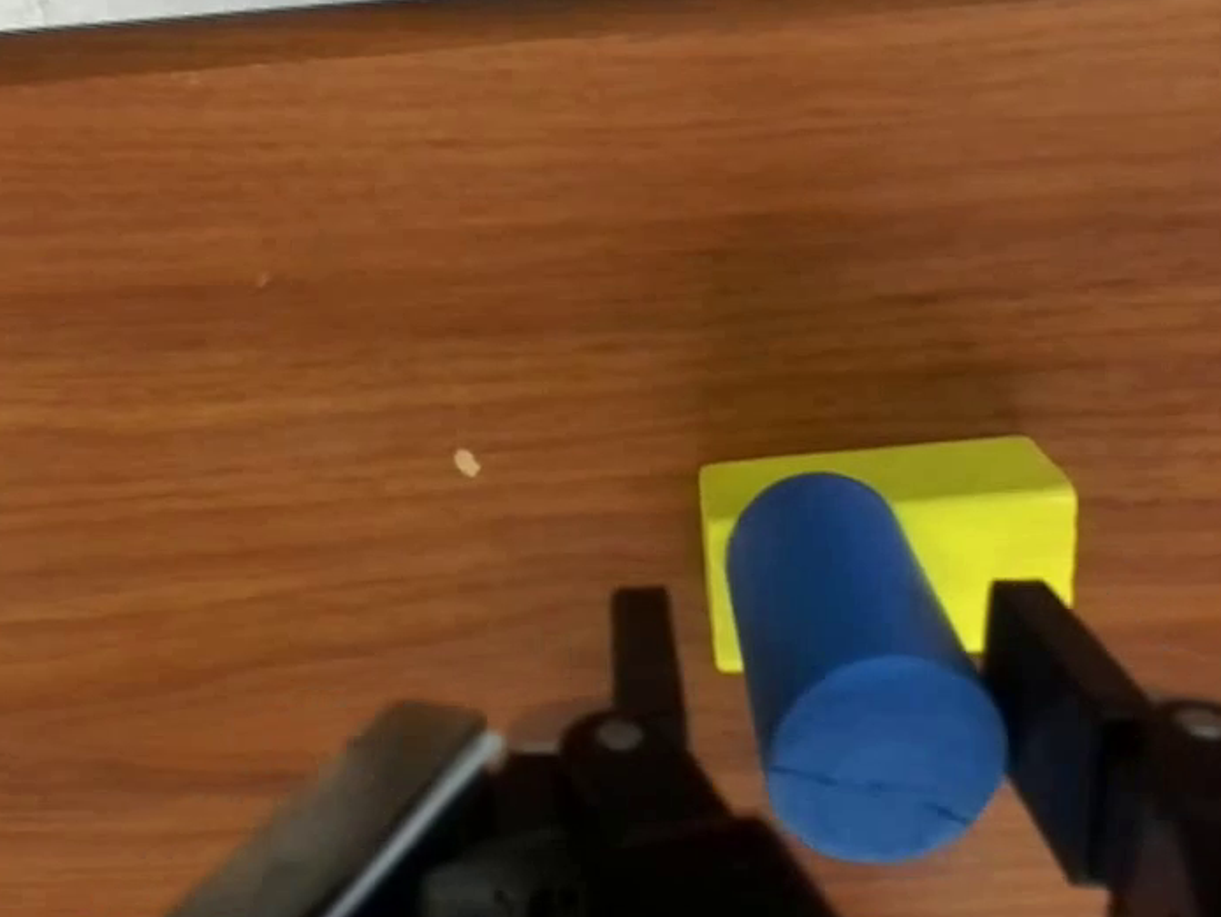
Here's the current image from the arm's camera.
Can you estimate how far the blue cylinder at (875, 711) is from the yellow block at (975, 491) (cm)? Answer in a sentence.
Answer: My estimate is 6.7 cm.
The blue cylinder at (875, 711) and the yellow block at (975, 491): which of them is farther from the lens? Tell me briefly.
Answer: Looks like the yellow block.
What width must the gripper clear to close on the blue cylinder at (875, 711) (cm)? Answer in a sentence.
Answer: I'd put it at 2.6 cm.
